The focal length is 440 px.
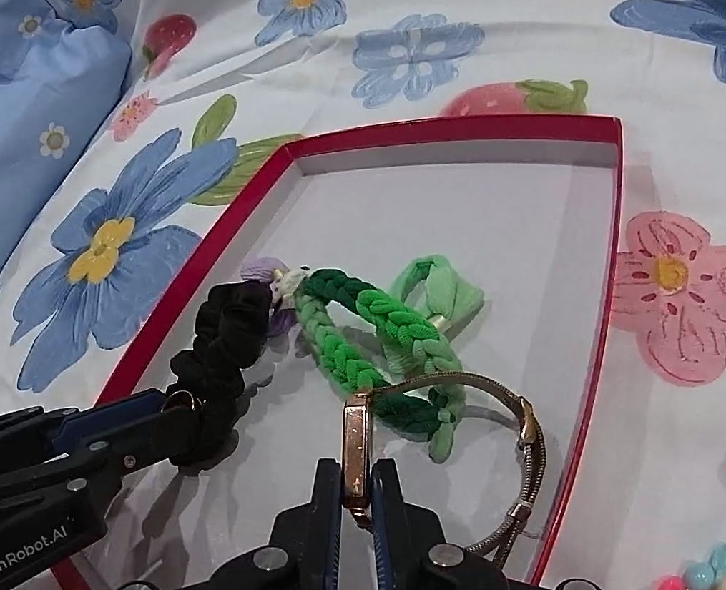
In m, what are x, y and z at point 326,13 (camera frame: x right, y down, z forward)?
(-0.032, -0.271, 0.358)

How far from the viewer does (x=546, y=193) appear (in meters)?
0.19

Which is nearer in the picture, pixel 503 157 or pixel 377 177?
pixel 503 157

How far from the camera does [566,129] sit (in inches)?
7.41

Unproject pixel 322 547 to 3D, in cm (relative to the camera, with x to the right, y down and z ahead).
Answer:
(-0.8, 4.9, 7.6)

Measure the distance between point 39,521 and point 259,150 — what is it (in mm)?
293

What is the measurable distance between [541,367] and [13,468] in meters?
0.22

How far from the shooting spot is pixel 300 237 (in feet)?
0.81

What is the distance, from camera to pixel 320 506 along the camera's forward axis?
0.09m

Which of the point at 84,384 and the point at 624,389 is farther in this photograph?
the point at 84,384

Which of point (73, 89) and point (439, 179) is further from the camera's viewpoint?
point (73, 89)

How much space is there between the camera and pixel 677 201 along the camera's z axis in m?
0.16

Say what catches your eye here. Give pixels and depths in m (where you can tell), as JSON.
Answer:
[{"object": "mesh band", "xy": [529, 461]}, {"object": "green-faced watch", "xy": [355, 454], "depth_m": 0.116}, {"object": "green braided bracelet", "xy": [377, 340]}]

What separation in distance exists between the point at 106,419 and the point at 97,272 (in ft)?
0.70

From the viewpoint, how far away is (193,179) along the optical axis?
330 millimetres

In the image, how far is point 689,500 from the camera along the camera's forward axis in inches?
3.78

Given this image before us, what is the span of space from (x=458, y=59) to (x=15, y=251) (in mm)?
551

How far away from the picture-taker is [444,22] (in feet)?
0.98
